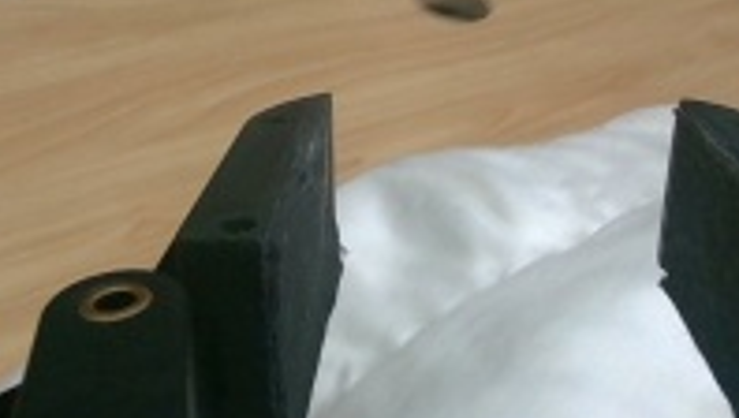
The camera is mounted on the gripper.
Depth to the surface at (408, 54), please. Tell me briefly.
In this image, the depth of the surface at (408, 54) is roughly 0.456 m.
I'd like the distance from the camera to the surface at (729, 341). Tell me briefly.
From where the picture was taken, the surface at (729, 341) is about 0.088 m away.
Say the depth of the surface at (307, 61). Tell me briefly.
From the lens, the surface at (307, 61) is about 0.436 m away.
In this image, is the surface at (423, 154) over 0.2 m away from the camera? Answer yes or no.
yes
